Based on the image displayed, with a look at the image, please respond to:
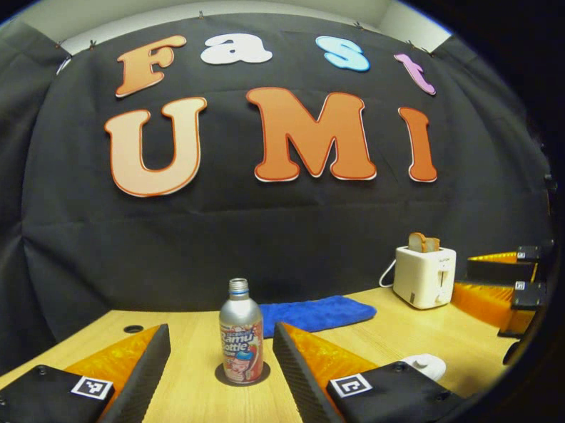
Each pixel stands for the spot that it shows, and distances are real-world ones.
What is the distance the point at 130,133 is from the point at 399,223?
0.87 metres

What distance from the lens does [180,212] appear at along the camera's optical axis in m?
0.56

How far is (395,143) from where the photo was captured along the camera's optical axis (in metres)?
0.68

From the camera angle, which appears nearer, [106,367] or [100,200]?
[106,367]

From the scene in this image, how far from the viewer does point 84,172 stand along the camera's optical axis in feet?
1.58

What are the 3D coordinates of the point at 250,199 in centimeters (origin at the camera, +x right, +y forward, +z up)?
(-8.2, 59.4, 3.7)

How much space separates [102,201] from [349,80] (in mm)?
948

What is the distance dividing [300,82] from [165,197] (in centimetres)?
59.3

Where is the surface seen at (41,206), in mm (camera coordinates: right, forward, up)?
(-741, 422, 49)

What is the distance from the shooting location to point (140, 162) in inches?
20.93

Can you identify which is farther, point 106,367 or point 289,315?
point 289,315

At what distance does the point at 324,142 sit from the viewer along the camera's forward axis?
0.63 metres

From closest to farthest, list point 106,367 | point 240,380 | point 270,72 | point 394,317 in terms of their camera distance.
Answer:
point 106,367, point 240,380, point 394,317, point 270,72

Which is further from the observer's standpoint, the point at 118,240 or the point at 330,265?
the point at 330,265

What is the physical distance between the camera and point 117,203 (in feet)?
1.68

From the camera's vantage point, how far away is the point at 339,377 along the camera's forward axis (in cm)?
7.7

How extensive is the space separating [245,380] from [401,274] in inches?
21.68

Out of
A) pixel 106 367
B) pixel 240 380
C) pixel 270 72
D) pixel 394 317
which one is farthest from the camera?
pixel 270 72

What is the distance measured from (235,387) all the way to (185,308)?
0.38 metres

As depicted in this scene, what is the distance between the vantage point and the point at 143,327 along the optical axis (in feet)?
1.39

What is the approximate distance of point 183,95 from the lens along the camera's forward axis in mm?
568

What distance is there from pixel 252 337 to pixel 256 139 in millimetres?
534

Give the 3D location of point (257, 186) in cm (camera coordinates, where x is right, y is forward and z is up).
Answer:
(-6.4, 59.6, 7.3)
